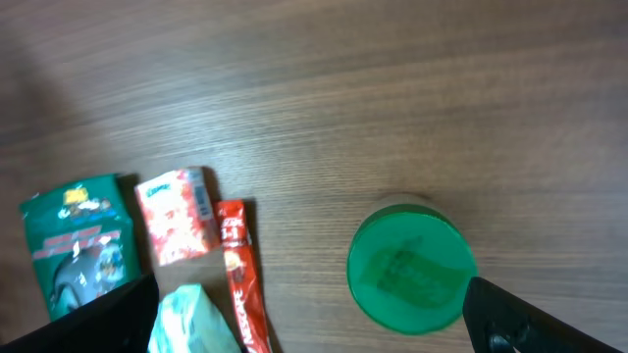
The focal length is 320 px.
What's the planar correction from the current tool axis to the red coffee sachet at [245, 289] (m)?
left 0.056 / down 0.129
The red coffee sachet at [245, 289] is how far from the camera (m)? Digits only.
0.270
